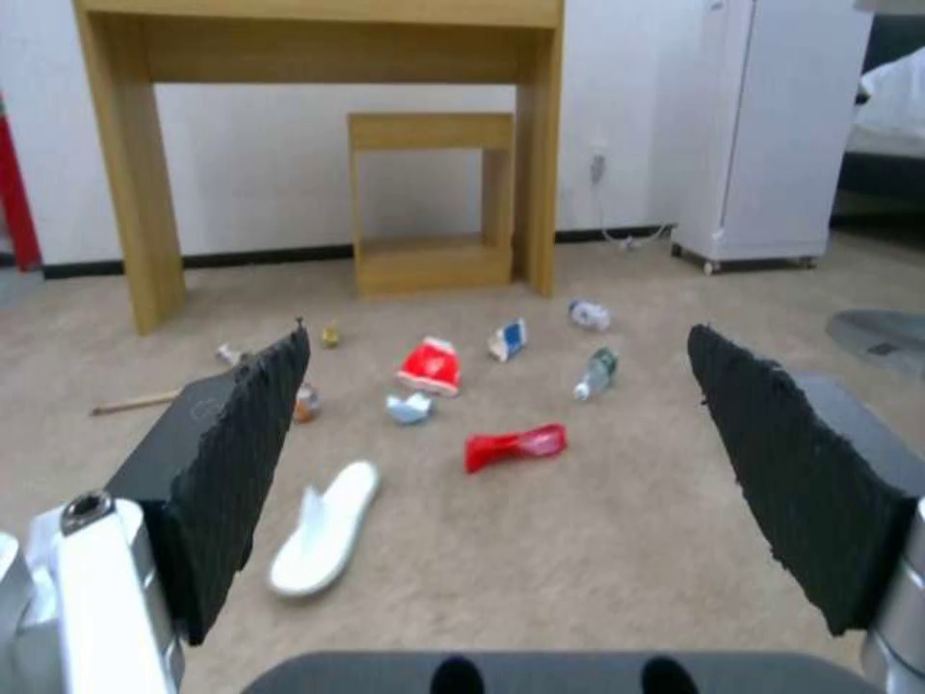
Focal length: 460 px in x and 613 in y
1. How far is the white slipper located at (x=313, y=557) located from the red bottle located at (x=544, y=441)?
46.2 cm
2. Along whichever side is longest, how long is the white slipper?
23.6 cm
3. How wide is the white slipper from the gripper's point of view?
8.8 cm
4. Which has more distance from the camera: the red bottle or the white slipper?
the red bottle
